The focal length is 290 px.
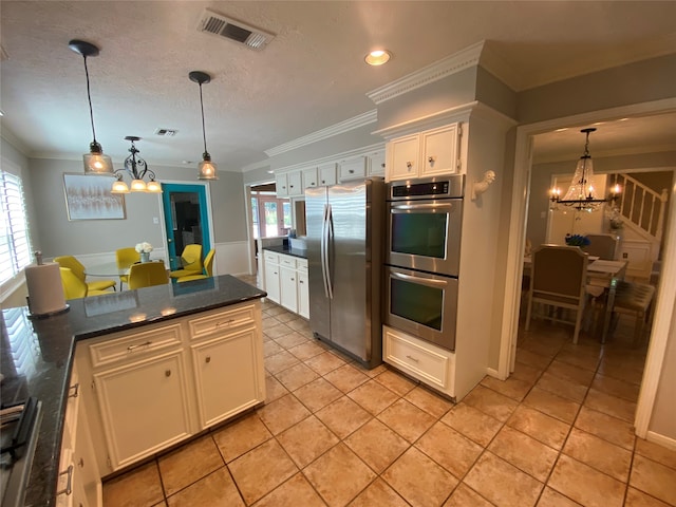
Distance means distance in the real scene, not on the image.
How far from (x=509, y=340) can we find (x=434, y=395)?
32.3 inches

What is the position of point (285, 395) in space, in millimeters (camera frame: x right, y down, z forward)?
(-431, 1172, 2367)

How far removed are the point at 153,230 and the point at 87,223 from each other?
0.97m

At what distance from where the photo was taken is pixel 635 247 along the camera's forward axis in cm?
664

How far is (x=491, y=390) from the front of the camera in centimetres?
242

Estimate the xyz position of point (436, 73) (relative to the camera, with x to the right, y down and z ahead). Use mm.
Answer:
(703, -1282, 2043)

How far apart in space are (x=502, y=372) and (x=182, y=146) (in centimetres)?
499

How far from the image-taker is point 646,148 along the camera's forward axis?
171 inches

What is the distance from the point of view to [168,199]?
575 cm

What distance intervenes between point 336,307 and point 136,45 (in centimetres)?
247

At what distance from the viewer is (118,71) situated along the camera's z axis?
202cm

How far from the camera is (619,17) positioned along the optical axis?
1486mm

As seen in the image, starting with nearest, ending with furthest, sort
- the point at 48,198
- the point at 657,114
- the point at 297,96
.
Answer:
1. the point at 657,114
2. the point at 297,96
3. the point at 48,198

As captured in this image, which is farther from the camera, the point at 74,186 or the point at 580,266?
the point at 74,186

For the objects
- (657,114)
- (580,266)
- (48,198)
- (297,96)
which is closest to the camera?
(657,114)

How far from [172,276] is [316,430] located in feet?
11.3

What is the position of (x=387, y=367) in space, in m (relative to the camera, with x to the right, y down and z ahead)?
(0.48, 1.10, 2.78)

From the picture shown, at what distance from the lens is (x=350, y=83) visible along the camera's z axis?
2287 mm

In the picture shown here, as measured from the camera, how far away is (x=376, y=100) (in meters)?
2.52

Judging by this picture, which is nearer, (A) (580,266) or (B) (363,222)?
(B) (363,222)

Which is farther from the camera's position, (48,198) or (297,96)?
(48,198)

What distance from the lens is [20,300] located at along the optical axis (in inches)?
127

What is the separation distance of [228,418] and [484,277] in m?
2.21
